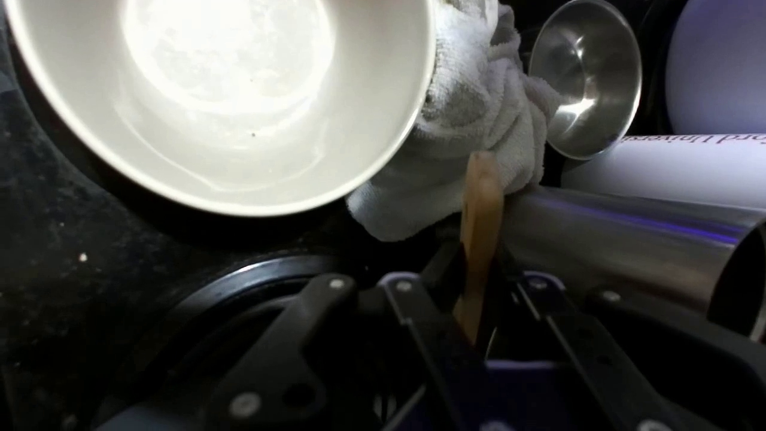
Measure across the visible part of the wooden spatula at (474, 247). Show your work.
Actual span: about 1.1 cm
Edge pixels: (463, 246), (495, 249)
Apparent span = sqrt((495 - 463)^2 + (249 - 246)^2) = 32 px
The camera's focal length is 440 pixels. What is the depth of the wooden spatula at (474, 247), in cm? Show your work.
Depth = focal length * actual span / apparent span = 440 * 1.1 / 32 = 15.1 cm
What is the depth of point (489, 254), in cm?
14.8
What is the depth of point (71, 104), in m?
0.151
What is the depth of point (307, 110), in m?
0.252
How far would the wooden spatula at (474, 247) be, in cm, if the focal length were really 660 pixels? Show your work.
Depth = focal length * actual span / apparent span = 660 * 1.1 / 32 = 22.7 cm
